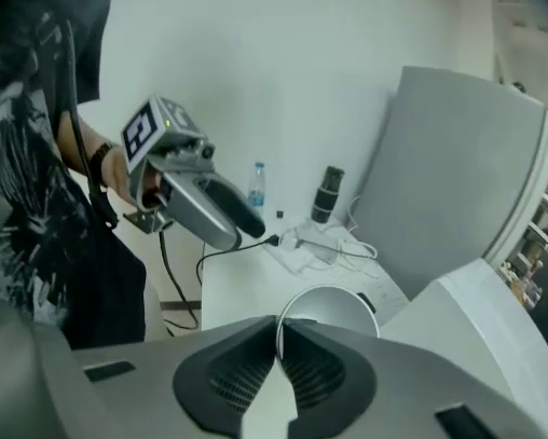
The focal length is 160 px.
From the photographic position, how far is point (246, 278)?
0.401 meters

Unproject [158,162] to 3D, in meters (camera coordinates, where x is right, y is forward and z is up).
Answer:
(-0.106, 0.131, 0.055)

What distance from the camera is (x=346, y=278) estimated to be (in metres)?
0.450

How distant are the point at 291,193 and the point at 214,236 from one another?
0.602 meters

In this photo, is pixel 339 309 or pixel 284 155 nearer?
pixel 339 309

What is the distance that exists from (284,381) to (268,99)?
2.535ft

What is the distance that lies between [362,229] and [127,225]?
1084 mm

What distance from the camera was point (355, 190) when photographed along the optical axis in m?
0.747

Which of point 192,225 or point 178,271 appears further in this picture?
point 178,271

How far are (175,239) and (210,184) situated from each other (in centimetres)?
65.1

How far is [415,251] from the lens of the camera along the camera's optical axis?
449 millimetres

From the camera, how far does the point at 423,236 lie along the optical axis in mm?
428

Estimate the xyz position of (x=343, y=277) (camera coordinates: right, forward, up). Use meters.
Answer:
(0.213, 0.452, -0.175)

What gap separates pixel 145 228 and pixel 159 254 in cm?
72.6

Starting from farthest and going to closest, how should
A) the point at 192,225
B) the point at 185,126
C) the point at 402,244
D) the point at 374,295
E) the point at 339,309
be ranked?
the point at 402,244, the point at 374,295, the point at 185,126, the point at 192,225, the point at 339,309

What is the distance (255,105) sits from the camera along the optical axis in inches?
20.60

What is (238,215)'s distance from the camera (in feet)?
0.679

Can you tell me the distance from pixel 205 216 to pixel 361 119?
0.758 m

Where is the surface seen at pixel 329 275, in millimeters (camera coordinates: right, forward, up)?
(167, 454, -167)

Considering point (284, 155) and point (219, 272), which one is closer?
point (219, 272)

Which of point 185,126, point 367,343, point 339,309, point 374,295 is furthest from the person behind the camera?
point 374,295

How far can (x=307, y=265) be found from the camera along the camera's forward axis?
0.466m

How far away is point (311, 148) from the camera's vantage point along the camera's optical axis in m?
0.629
